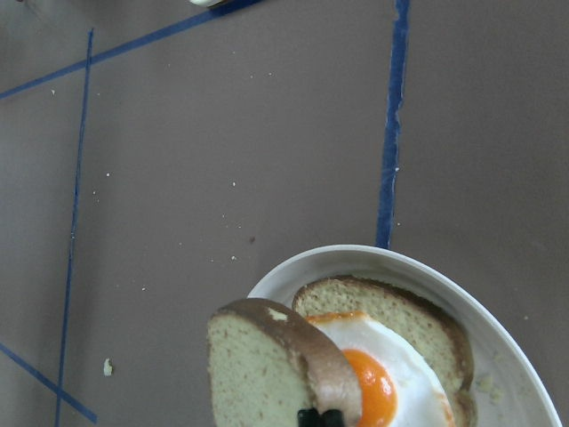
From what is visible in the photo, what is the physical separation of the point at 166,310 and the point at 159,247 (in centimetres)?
5.9

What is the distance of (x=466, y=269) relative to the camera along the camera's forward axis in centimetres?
21.4

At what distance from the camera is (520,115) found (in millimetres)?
202

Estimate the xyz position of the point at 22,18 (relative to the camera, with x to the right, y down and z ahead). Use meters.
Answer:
(-0.428, -0.315, 0.664)

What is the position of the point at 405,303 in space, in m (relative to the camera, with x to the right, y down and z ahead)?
(0.060, 0.046, 0.207)

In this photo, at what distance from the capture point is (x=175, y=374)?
0.361 meters

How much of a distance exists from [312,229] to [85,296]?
0.327 metres

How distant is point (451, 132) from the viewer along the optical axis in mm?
223

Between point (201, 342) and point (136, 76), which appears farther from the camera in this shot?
point (136, 76)

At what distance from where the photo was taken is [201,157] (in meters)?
0.355

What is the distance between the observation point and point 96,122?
1.575 ft

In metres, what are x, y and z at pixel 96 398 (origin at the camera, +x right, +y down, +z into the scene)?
(-0.205, 0.202, 0.444)

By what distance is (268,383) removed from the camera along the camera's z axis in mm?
153

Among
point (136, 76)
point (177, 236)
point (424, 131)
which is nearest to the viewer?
point (424, 131)

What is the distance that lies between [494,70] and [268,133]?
0.507 feet

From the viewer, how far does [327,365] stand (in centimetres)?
14.8

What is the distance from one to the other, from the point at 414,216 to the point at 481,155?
0.155 feet

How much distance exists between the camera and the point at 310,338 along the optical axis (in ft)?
0.507

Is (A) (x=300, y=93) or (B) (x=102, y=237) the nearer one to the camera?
(A) (x=300, y=93)

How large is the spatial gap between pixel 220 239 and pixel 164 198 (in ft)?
0.289

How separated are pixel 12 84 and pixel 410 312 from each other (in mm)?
747

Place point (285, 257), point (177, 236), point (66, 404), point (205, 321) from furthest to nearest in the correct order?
point (66, 404)
point (177, 236)
point (205, 321)
point (285, 257)

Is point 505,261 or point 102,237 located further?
point 102,237
